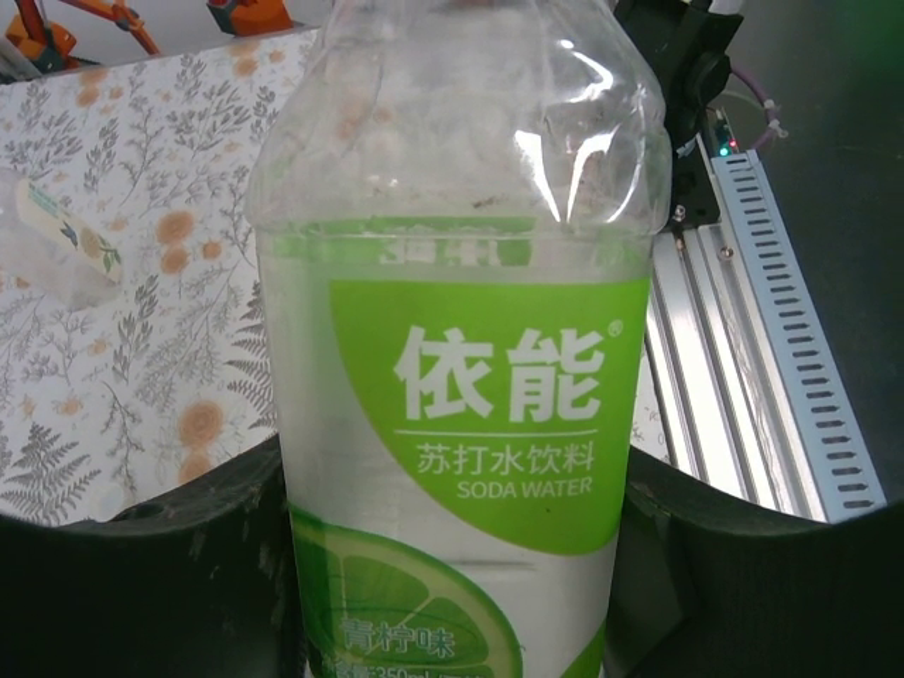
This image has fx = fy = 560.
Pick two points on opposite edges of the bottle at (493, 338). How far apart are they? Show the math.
Real span ≈ 5.2 cm
Edges: (269, 338), (641, 338)
Span in pixels = 641 − 269 = 372 px
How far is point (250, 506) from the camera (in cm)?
7.6
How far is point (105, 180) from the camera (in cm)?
59.7
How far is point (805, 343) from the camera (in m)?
0.419
